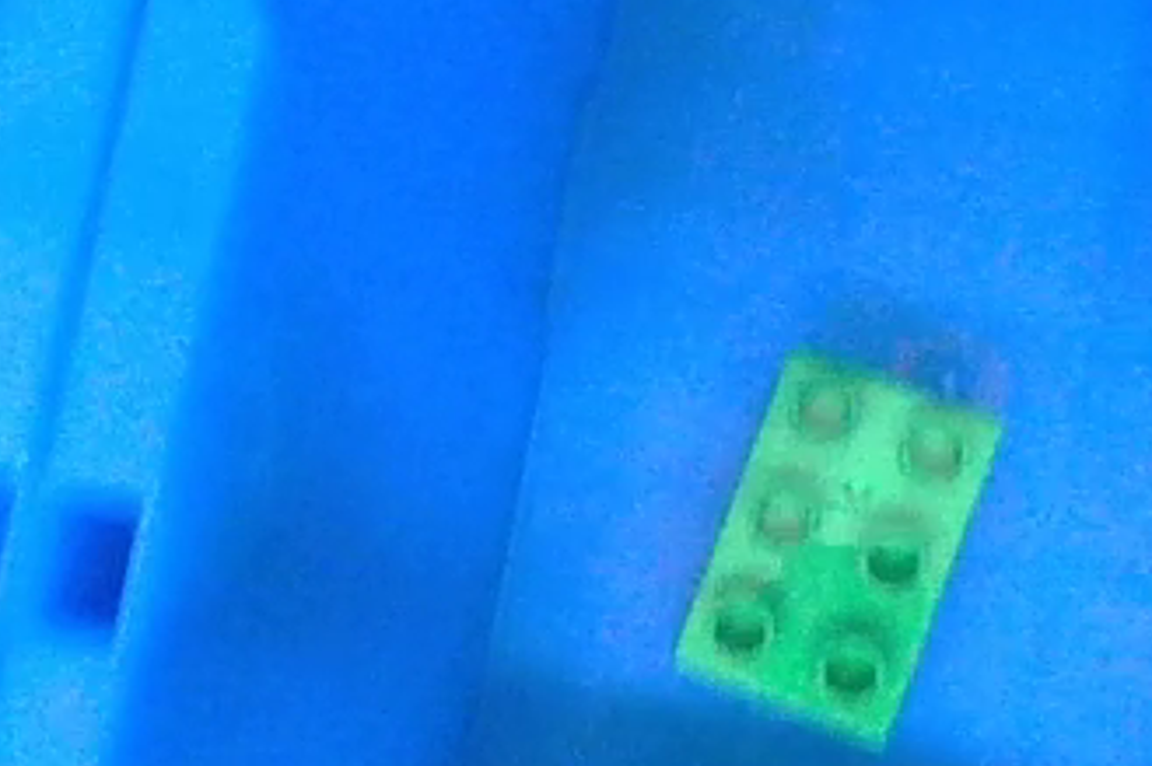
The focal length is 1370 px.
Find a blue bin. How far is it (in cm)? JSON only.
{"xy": [239, 407], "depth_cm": 11.8}
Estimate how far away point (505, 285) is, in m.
0.19
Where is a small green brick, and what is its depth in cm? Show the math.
Position in the image: (835, 547)
Endpoints: (776, 707), (902, 374)
Apparent size = sqrt((902 - 776)^2 + (707 - 374)^2) = 356 px
Physical size: about 4.9 cm
Depth = focal length * physical size / apparent size = 1370 * 4.9 / 356 = 18.9 cm
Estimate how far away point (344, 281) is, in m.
0.14
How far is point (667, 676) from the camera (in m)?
0.21
